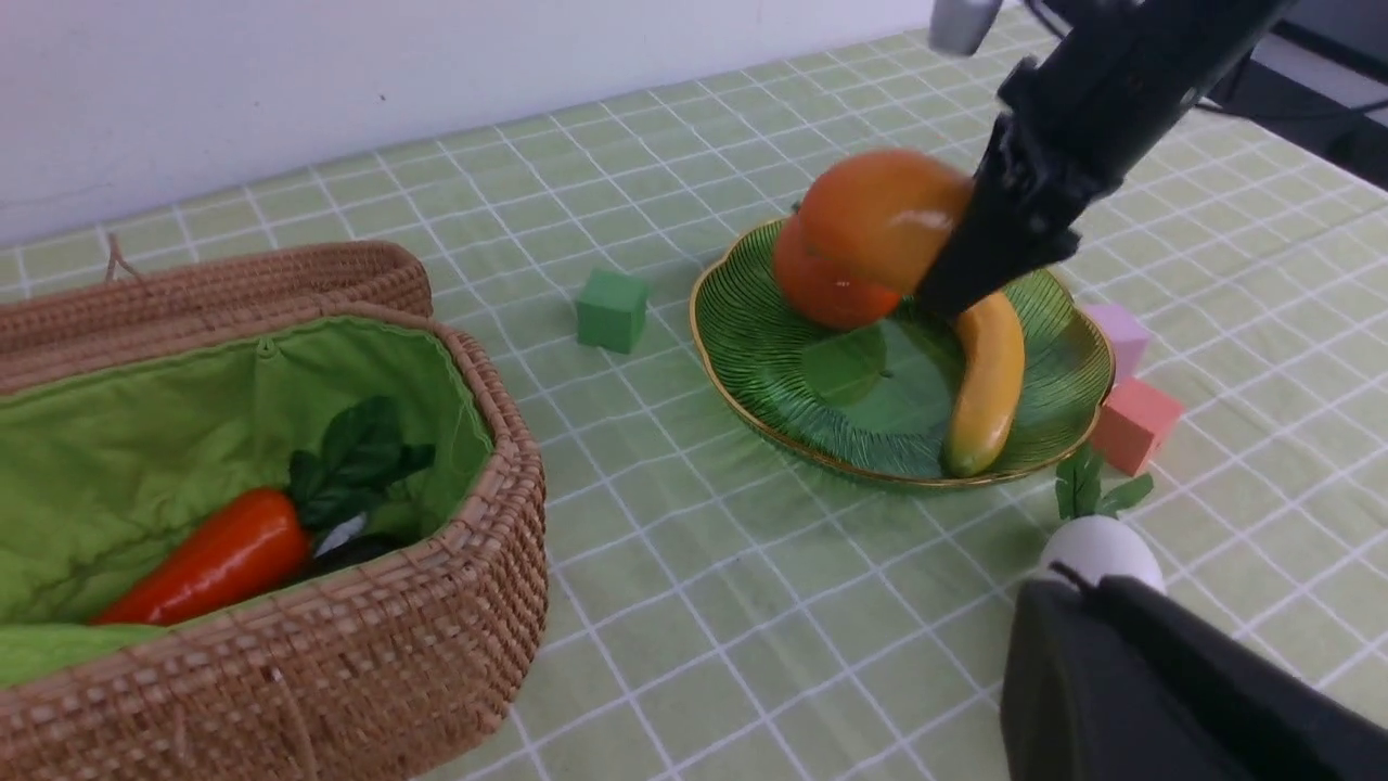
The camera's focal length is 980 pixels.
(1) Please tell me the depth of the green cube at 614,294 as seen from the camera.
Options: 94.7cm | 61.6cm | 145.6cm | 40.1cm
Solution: 61.6cm
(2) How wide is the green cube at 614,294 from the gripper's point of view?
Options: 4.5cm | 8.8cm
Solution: 4.5cm
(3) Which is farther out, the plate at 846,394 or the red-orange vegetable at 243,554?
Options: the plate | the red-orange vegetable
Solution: the plate
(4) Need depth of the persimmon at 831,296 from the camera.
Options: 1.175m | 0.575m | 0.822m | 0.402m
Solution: 0.575m
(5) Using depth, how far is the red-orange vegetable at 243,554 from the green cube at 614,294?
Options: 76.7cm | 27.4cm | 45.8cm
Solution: 27.4cm
